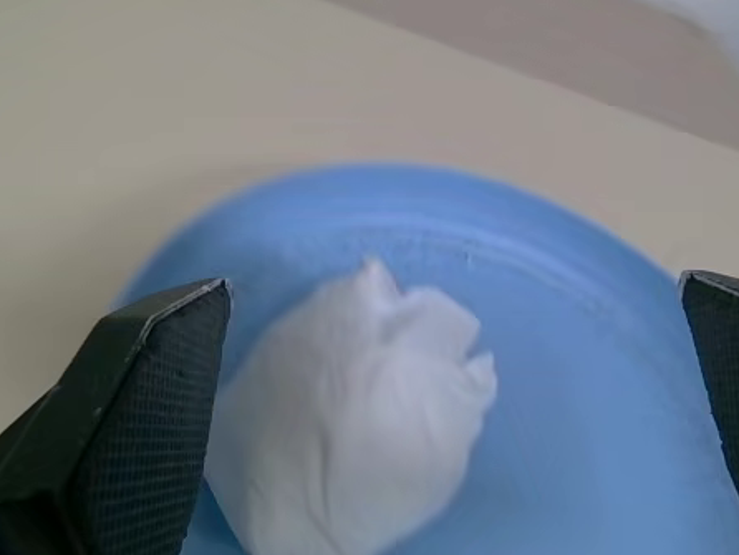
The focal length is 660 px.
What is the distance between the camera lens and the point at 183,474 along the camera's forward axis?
0.263 feet

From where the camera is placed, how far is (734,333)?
8.5 centimetres

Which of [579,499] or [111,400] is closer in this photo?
[111,400]

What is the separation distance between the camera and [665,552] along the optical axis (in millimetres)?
166

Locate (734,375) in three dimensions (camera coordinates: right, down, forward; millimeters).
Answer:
(48, 13, 84)

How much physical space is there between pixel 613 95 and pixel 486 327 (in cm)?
25.9

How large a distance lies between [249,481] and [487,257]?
0.12 metres

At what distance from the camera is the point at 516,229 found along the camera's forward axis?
0.24 m

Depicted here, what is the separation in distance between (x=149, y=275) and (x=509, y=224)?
0.13m

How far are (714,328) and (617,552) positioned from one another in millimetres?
99

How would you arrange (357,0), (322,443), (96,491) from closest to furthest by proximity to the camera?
(96,491) < (322,443) < (357,0)

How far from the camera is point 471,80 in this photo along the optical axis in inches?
14.09

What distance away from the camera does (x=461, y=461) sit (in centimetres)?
16.8

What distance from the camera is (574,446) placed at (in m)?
0.18

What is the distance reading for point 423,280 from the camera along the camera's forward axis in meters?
0.22

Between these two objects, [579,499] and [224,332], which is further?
[579,499]

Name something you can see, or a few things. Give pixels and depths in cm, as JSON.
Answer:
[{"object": "white crumpled wad", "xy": [355, 438], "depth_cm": 16.2}]

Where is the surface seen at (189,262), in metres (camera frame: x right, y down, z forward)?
(-0.050, -0.004, 0.182)
